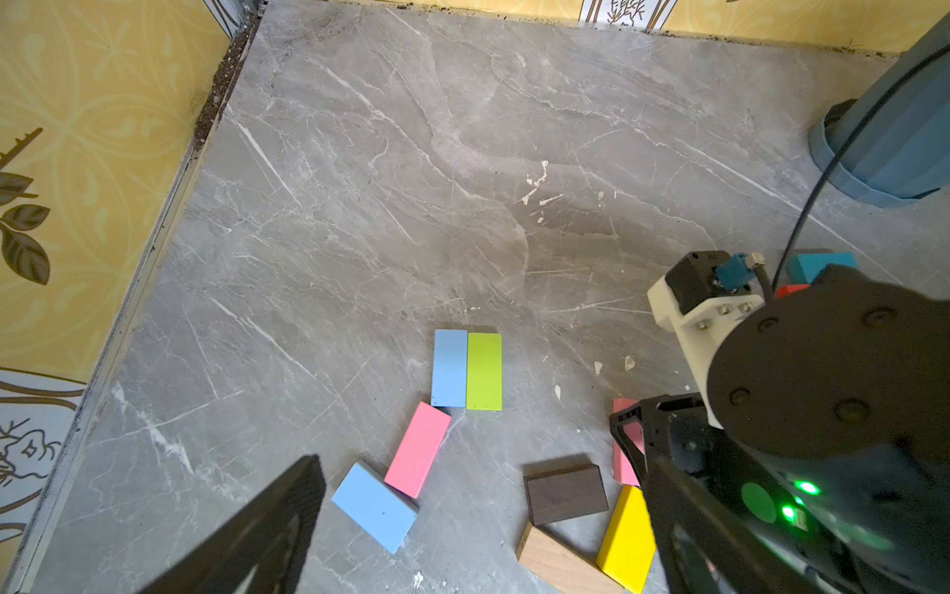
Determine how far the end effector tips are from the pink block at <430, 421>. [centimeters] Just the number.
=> 18.3
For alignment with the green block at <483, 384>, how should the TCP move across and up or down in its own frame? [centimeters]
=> 0.5 right and 10.6 down
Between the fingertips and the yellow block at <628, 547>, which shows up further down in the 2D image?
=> the yellow block at <628, 547>
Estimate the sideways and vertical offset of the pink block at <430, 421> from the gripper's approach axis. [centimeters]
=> 3.8 left and 12.3 down
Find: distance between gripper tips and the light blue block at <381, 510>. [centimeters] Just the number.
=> 19.7
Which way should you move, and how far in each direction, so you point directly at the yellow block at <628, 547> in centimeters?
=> 11.1 right and 18.3 down
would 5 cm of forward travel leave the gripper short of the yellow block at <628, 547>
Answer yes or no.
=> yes
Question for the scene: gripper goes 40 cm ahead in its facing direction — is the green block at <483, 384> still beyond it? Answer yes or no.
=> no
